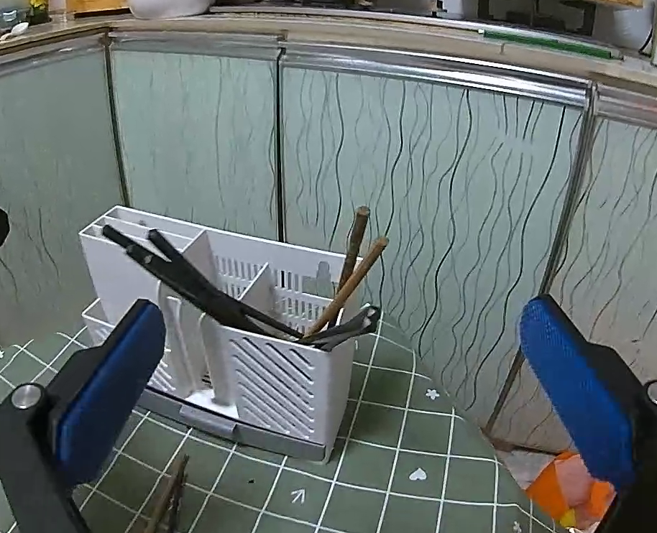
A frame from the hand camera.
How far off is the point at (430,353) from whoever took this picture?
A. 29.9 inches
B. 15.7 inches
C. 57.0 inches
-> A. 29.9 inches
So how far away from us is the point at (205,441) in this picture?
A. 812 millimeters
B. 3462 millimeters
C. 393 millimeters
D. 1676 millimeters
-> C. 393 millimeters
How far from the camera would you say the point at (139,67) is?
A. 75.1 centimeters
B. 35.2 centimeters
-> A. 75.1 centimeters
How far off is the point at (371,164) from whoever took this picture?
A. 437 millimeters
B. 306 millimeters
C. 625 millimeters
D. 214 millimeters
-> C. 625 millimeters
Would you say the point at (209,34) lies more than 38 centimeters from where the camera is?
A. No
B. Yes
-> B. Yes
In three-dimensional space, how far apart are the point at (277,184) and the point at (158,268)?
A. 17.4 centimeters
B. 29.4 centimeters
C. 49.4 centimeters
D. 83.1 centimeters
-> C. 49.4 centimeters
